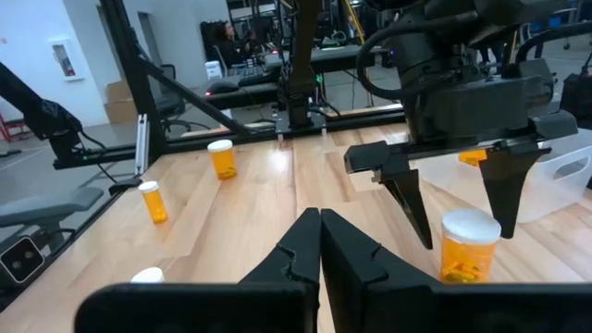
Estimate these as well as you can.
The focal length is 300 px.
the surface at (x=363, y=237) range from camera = 8 centimetres
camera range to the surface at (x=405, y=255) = 32 centimetres
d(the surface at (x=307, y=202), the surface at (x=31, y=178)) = 374 centimetres
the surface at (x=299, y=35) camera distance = 59 centimetres
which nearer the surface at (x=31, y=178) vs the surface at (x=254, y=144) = the surface at (x=254, y=144)
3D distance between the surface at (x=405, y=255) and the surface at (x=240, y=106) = 91 centimetres
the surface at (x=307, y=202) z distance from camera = 45 centimetres
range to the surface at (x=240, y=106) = 111 centimetres
